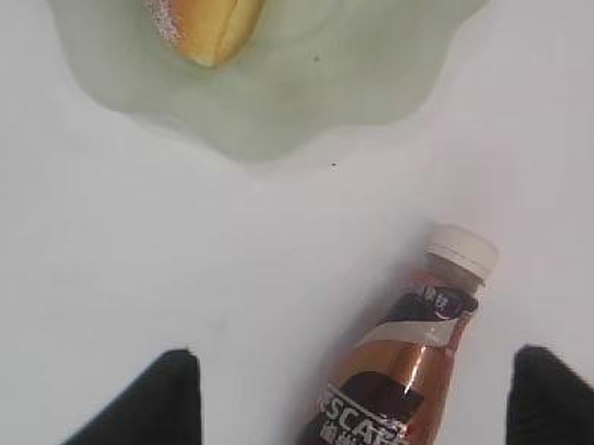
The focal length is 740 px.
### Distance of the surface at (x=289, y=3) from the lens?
Around 37.9 cm

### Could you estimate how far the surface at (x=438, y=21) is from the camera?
Around 34.4 cm

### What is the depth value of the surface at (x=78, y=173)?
Around 37.8 cm

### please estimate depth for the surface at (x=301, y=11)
Around 38.1 cm

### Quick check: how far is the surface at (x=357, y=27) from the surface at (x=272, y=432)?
Around 21.3 cm

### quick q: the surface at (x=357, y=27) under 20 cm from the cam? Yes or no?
No

